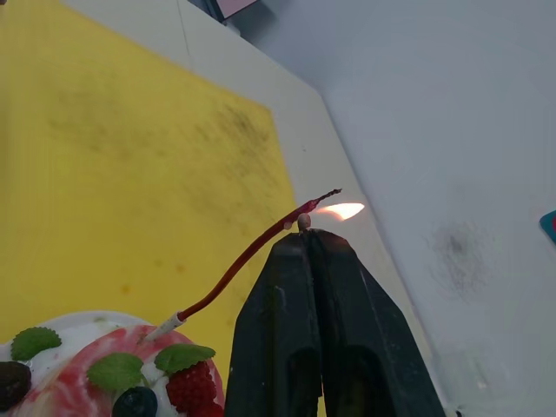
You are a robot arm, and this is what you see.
please estimate depth for the match near (302, 222)
1) 3.2cm 2) 7.1cm 3) 4.8cm 4) 10.7cm
4) 10.7cm

Determine whether the cake near (95, 373) is positioned at a distance of less than 20cm from the camera.
1) No 2) Yes
2) Yes

what is distance between the cake near (95, 373) and the match near (302, 222)
1) 16.6cm 2) 28.2cm 3) 47.9cm 4) 9.7cm
4) 9.7cm

Compare point (490, 394) with point (74, 91): which one is closer to the camera?
1) point (74, 91) 2) point (490, 394)
1) point (74, 91)

Between point (92, 188) and point (322, 305), which is nearer the lens?
1) point (92, 188) 2) point (322, 305)
2) point (322, 305)

Which is closer: point (205, 182), point (69, 286)?
1) point (205, 182) 2) point (69, 286)
2) point (69, 286)

